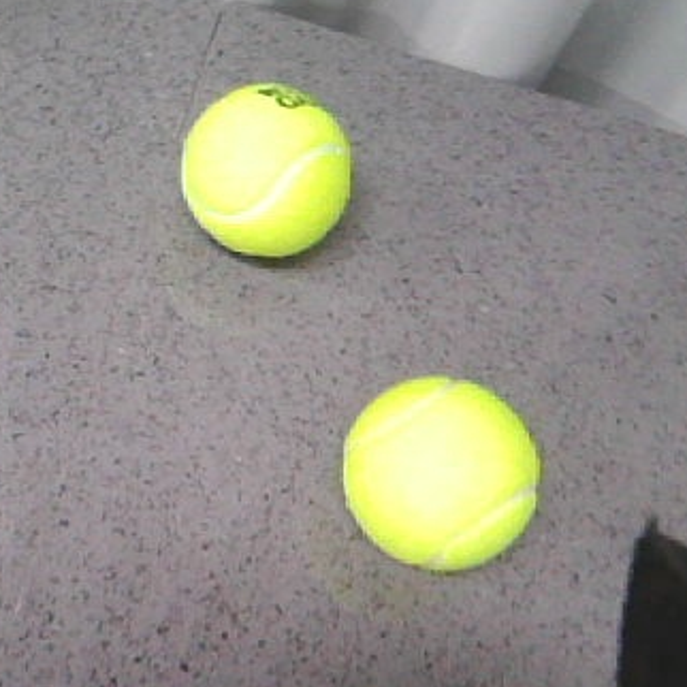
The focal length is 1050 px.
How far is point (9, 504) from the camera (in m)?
0.37
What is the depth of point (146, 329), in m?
0.41
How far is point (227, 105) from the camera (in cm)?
39.8
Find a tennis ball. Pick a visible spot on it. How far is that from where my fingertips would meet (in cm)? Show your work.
Where the fingertips would meet: at (261, 628), depth ≈ 11.7 cm
Tennis ball: at (442, 461), depth ≈ 34.1 cm
Ahead = object depth - fingertip depth = 34.1 - 11.7 = 22.4 cm
Right of the fingertips ≈ 6.5 cm
Down from the fingertips ≈ 0.8 cm
Total distance = √(ahead² + right² + down²) = √(22.4² + 6.5² + 0.8²) = 23.3 cm
